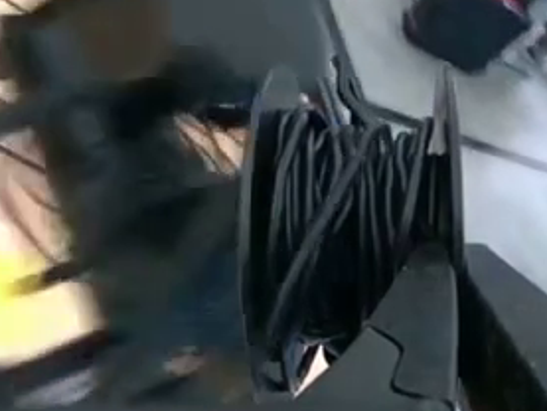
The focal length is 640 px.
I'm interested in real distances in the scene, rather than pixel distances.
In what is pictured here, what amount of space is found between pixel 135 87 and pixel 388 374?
0.168 meters

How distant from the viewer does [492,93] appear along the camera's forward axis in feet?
9.941

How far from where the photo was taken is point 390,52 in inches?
103.18

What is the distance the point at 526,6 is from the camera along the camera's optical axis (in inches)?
115.36

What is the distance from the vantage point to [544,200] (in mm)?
2734

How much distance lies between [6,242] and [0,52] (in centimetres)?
15.3

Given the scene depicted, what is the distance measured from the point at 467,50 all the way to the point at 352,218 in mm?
3011

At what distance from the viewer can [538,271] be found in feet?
7.806

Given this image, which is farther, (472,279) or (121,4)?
(121,4)

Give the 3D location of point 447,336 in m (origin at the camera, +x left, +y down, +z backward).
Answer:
(-0.019, 0.014, -0.067)

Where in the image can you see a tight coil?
[334,212]

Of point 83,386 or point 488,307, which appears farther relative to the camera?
point 83,386

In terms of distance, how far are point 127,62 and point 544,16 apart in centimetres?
332.0

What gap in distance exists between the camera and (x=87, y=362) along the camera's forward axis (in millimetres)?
246

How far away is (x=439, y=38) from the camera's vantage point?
9.208 feet

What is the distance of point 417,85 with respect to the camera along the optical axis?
261.3 cm

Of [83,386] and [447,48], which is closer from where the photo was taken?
[83,386]

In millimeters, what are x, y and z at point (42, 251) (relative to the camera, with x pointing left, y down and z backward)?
(127, 25, -393)
